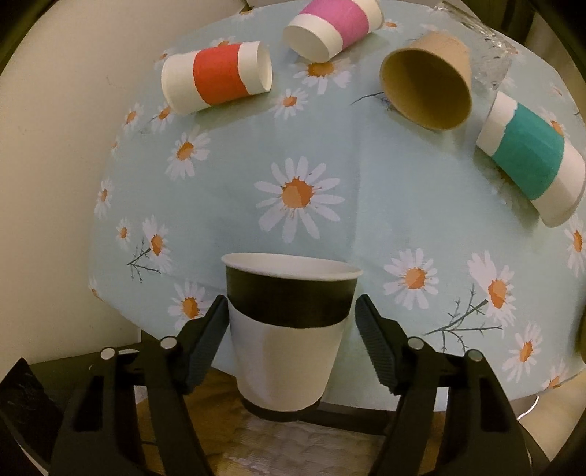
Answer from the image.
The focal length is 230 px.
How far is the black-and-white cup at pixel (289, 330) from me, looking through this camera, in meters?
Maybe 0.085 m.
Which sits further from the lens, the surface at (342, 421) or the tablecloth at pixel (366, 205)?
The surface at (342, 421) sits farther back.
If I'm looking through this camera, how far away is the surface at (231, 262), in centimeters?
It's roughly 9.4 cm from the lens.
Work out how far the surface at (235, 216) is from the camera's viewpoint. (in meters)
The camera is 0.173 m from the surface at (235, 216).
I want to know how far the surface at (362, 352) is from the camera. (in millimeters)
135 mm or so.
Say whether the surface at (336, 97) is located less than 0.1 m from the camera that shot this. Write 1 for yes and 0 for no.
0
